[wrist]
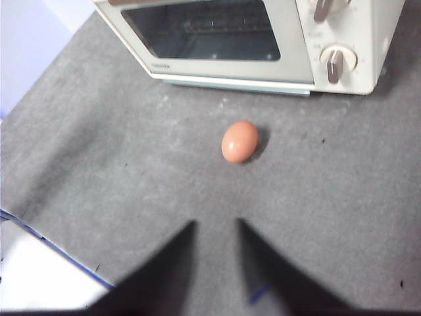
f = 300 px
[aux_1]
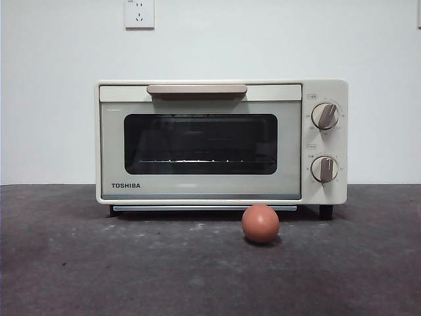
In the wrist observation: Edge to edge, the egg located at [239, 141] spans 0.045 meters.
